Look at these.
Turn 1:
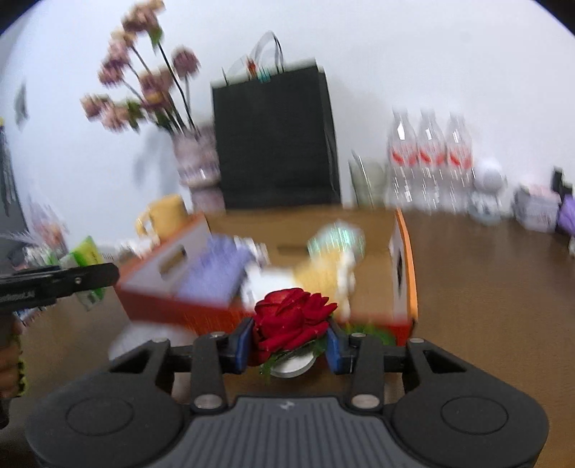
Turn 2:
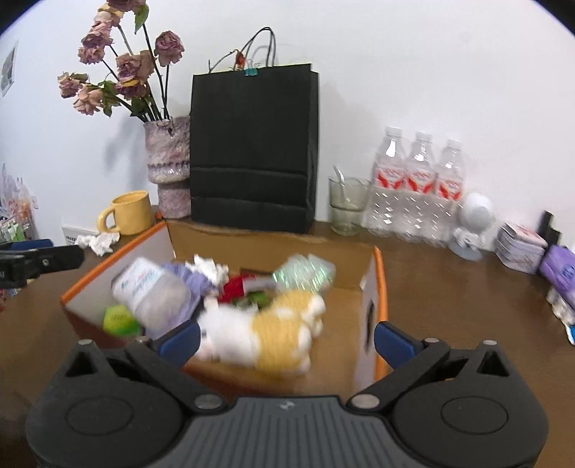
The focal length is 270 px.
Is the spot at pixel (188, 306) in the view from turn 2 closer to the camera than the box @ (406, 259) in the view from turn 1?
No
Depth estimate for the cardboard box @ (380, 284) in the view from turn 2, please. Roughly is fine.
About 26 centimeters
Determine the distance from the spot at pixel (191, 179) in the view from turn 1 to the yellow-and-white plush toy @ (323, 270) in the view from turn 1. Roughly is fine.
About 48 centimeters
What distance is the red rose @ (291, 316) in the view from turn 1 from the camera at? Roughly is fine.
About 12 centimeters
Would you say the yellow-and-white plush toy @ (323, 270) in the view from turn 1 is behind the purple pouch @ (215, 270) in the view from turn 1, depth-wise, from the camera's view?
No
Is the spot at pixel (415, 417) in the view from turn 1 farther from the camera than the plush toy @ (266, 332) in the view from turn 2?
No
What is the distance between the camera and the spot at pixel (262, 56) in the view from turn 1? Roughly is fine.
About 51 centimeters
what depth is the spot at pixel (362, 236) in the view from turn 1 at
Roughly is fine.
About 35 centimeters
